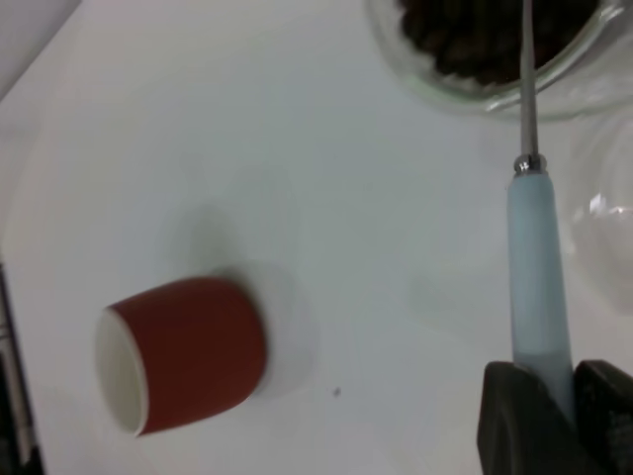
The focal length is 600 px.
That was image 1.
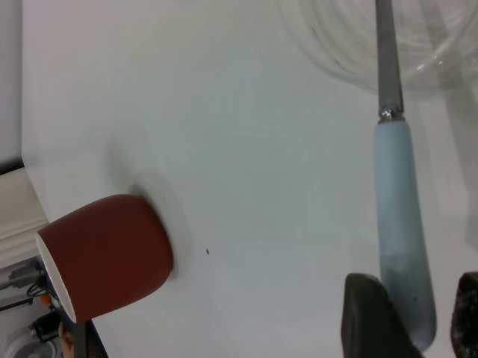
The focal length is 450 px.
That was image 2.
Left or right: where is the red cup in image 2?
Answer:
Left
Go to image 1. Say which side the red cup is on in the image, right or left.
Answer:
Left
